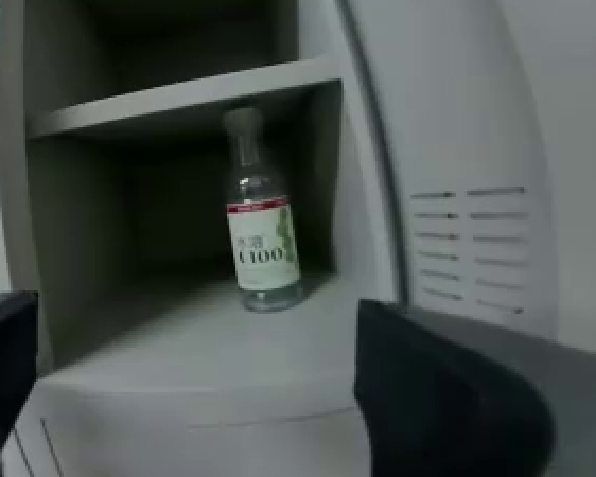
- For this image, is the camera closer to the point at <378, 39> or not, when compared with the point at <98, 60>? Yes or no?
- yes
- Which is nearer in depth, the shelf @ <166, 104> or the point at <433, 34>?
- the point at <433, 34>
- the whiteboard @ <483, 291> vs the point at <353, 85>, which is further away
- no whiteboard in this image
